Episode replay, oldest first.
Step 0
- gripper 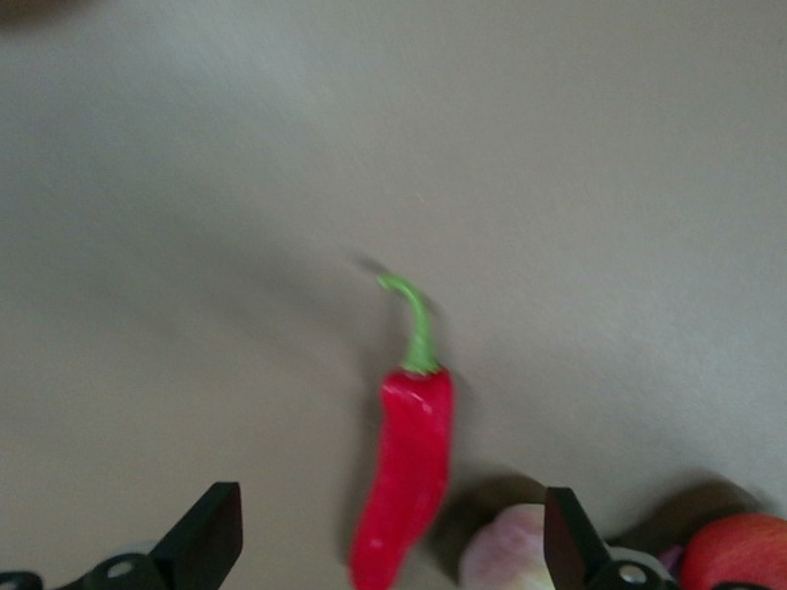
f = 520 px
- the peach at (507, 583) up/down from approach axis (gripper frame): down: 6.2 centimetres
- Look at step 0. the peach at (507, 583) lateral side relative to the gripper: right
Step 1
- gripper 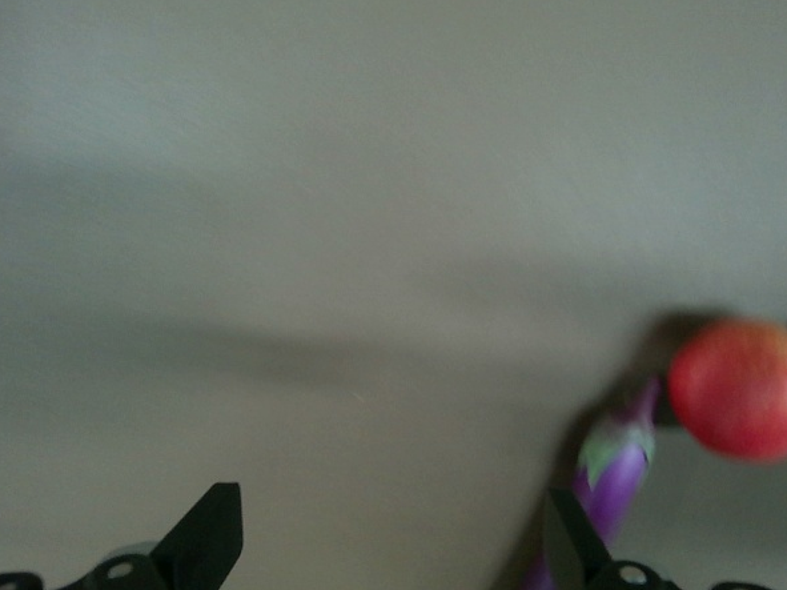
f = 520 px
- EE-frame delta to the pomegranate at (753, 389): right: 18.1 centimetres, up: 1.7 centimetres, forward: 10.5 centimetres
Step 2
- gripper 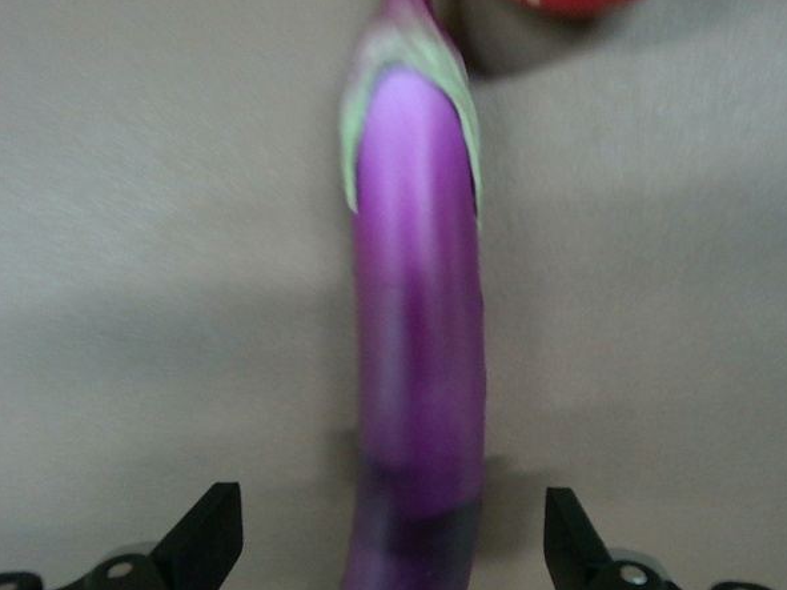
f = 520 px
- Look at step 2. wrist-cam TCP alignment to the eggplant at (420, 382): right: 0.9 centimetres, up: 4.9 centimetres
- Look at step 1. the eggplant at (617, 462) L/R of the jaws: right
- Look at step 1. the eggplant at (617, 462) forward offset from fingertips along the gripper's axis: 12.8 centimetres
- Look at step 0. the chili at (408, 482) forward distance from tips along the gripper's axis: 8.2 centimetres
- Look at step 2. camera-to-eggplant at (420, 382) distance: 13.4 centimetres
